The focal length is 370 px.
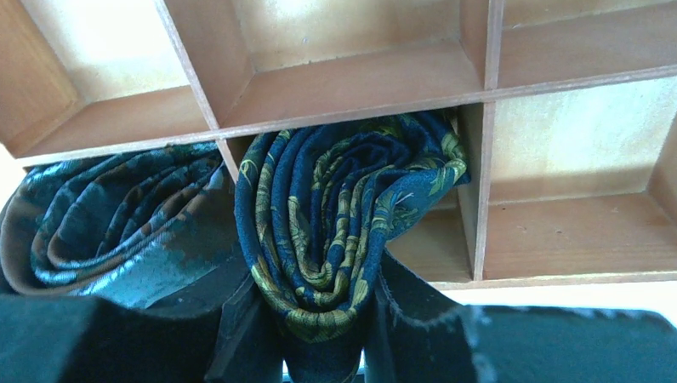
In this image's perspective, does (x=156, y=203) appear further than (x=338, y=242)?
Yes

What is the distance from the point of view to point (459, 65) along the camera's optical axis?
0.12 m

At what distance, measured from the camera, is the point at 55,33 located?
0.15 meters

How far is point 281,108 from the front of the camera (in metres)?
0.12

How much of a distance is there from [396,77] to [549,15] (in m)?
0.06

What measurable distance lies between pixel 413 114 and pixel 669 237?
0.400ft

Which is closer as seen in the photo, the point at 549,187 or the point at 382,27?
the point at 382,27

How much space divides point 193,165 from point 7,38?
0.08 m

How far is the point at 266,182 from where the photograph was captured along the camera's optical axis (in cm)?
10.4

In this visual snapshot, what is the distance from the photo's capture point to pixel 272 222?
0.325 feet

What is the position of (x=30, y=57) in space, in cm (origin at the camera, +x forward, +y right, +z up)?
(14.6, -12.4, 5.4)

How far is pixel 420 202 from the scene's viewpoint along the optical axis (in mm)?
109

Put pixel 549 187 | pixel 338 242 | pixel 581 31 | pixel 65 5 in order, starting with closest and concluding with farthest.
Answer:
pixel 338 242, pixel 581 31, pixel 65 5, pixel 549 187

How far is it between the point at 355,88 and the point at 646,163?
5.51 inches

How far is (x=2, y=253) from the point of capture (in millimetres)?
121

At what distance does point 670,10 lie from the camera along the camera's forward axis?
0.382 feet

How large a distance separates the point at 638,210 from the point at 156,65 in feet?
0.72

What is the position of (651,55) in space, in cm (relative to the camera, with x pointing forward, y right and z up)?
(9.8, 8.4, 3.6)

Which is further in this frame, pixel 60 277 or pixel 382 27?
pixel 382 27

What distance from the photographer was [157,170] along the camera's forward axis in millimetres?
169

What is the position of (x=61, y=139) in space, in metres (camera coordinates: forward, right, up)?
(0.142, -0.109, 0.021)

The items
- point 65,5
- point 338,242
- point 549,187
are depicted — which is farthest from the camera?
point 549,187

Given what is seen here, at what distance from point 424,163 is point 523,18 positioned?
0.07 m
